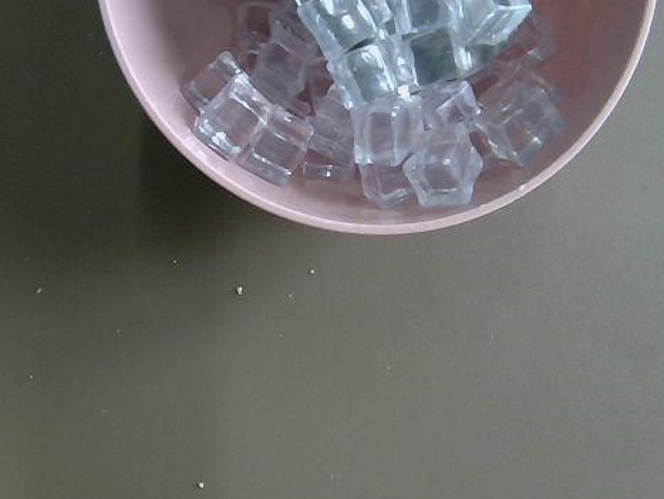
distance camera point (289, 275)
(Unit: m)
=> Somewhere near 0.330 m.
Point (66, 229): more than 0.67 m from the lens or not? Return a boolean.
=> false
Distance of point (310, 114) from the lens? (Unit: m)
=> 0.275 m from the camera.
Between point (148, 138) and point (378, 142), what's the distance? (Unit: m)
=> Straight line: 0.130 m.
